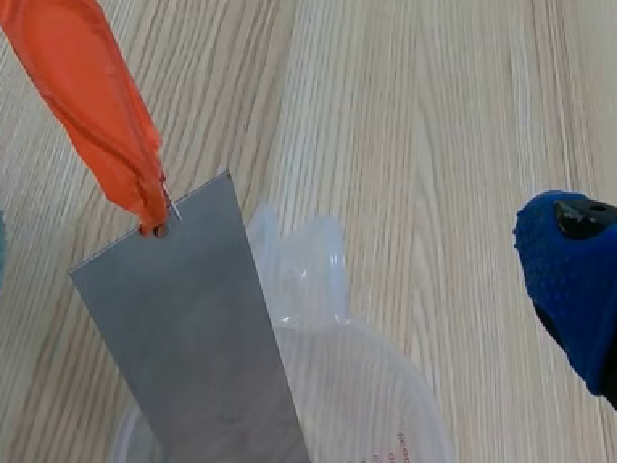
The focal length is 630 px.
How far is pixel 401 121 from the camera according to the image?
1.115 feet

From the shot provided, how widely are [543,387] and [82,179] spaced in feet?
0.764

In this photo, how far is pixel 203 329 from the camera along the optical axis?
166 millimetres

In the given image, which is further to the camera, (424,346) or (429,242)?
(429,242)

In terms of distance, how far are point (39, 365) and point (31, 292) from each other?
0.094ft

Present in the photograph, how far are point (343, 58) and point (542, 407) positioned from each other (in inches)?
8.08

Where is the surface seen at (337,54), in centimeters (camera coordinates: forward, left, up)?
(34.5, -1.6, 9.8)

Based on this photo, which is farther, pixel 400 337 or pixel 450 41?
pixel 450 41

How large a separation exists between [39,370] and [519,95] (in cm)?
29.8

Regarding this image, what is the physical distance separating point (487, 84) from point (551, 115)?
0.148 feet

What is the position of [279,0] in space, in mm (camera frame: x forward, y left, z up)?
(348, 16, 129)

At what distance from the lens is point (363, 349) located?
0.196 metres

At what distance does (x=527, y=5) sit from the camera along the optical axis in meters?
0.413

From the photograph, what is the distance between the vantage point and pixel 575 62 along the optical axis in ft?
1.326

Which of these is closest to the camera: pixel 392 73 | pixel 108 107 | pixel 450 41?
pixel 108 107

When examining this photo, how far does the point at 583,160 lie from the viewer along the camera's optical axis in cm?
37.0

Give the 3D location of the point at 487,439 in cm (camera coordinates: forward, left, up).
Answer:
(28.2, -8.0, -9.2)

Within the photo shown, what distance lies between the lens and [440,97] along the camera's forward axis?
0.355 meters

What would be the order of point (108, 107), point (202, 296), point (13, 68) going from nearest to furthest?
point (108, 107) < point (202, 296) < point (13, 68)

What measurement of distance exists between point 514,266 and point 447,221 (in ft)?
0.138

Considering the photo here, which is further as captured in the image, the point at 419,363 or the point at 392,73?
the point at 392,73

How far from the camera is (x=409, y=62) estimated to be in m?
0.359

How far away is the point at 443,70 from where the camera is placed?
36.5 cm
